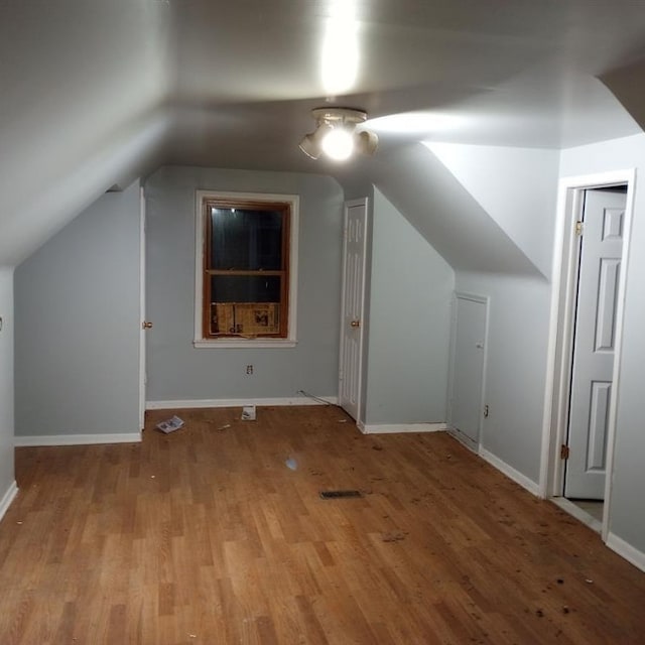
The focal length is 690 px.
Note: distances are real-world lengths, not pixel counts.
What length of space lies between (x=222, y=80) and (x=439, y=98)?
899mm

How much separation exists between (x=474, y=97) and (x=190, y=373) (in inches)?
162

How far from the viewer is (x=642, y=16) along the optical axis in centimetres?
177

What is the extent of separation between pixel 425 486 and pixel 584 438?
3.41 ft

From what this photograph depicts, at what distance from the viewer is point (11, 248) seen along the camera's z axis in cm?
347

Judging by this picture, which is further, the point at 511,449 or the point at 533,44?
the point at 511,449

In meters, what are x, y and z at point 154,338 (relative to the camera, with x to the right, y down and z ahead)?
(-1.49, 0.14, 6.12)

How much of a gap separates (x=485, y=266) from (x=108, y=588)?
10.7ft

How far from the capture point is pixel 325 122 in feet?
10.5

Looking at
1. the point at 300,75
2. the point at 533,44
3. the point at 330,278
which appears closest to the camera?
the point at 533,44

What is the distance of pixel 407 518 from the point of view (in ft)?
13.1

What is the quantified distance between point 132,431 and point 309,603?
2668 millimetres

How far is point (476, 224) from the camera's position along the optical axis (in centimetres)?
454

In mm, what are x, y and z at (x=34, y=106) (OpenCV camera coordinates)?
(-734, -551, 1753)

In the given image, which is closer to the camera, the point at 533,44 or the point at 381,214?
the point at 533,44

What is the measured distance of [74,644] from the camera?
2658mm

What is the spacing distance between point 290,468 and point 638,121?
3.19 meters

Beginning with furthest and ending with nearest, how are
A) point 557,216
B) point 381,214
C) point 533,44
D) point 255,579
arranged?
point 381,214 → point 557,216 → point 255,579 → point 533,44

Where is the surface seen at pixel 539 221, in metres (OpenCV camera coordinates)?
(1.32, -0.62, 4.18)

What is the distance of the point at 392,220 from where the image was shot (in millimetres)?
5449

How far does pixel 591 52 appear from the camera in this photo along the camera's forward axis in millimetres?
2107

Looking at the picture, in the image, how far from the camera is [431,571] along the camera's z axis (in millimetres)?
3342
